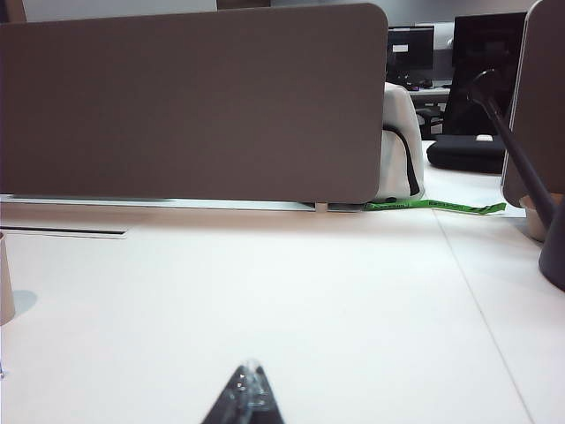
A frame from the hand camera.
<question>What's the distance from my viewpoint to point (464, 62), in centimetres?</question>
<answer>308.6 cm.</answer>
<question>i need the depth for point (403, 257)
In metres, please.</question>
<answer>0.560 m.</answer>
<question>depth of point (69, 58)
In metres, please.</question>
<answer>0.701 m.</answer>
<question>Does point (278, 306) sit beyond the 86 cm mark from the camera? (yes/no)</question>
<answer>No.</answer>
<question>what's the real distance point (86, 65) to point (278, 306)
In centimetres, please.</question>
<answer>55.2 cm.</answer>
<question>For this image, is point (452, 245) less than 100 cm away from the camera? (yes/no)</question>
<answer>Yes.</answer>
